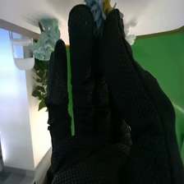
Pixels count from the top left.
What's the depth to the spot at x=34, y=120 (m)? About 2.656 m from the camera.
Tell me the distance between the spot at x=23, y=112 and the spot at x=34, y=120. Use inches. roughly 11.5 in
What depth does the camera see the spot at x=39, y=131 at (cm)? Roughly 283.0 cm.
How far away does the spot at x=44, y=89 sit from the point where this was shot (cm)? Approximately 282.3 cm.
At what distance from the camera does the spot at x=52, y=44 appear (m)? 0.128 m from the camera.
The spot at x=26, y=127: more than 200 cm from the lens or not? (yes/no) Yes.
